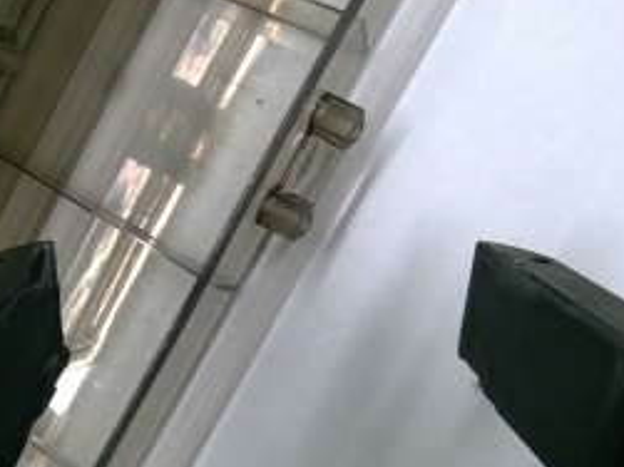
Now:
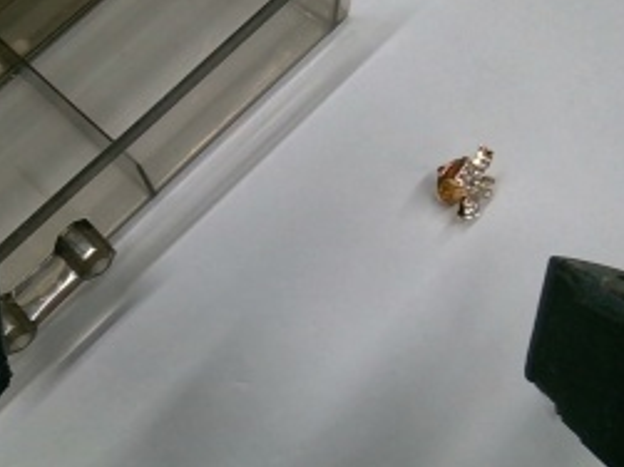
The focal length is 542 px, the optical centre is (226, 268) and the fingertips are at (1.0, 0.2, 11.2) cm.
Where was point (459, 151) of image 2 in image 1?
out of view
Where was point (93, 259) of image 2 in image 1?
[352, 127]
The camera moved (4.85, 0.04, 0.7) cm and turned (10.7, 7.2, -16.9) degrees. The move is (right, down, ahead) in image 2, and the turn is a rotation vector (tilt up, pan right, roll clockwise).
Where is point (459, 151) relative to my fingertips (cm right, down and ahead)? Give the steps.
In image 1: out of view, so can't triangulate
Depth ≈ 13.9 cm
Right of the camera = (x - centre x) · depth / focal length = (459 - 226) · 13.9 / 542 = 6.0 cm
Down from the camera = (y - centre y) · depth / focal length = (151 - 268) · 13.9 / 542 = -3.0 cm
From the fingertips = (right, down, depth) - fingertips = (6.0, -3.0, 13.9) - (1.0, 0.2, 11.2) = (5.0, -3.2, 2.7) cm
Between the fingers? no
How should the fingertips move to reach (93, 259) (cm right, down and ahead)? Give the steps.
In image 1: (352, 127)
Lens distortion: small
Without the rotation = (352, 127) rotated by (-10.7, -7.2, 16.9) degrees = (300, 263)
Disparity in x = 300 - 93 = 207 px
Pixels from centre = 300 - 226 = 74 px
Depth = (focal length · move right - pixels from centre · move ahead) / disparity = (542 · 4.85 - 74 · 0.7) / 207 = (2628.7 - 51.8) / 207 = 2576.9 / 207 = 12.4 cm
Right of the camera = (x - centre x) · depth / focal length = (93 - 226) · 12.4 / 542 = -3.0 cm
Down from the camera = (y - centre y) · depth / focal length = (259 - 268) · 12.4 / 542 = -0.2 cm
From the fingertips = (right, down, depth) - fingertips = (-3.0, -0.2, 12.4) - (1.0, 0.2, 11.2) = (-4.0, -0.4, 1.2) cm
Between the fingers? maybe
